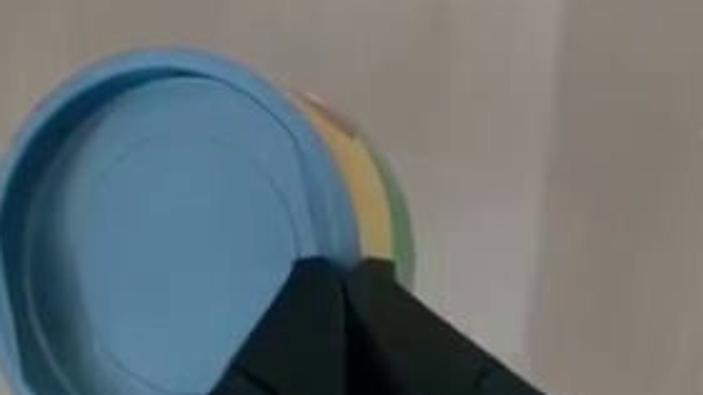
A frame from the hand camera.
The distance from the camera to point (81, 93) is 12 cm.
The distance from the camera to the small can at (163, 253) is 12 cm.
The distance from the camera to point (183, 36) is 23 cm.
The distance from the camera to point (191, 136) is 12 cm.
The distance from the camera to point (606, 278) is 24 cm.
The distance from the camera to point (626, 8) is 22 cm.
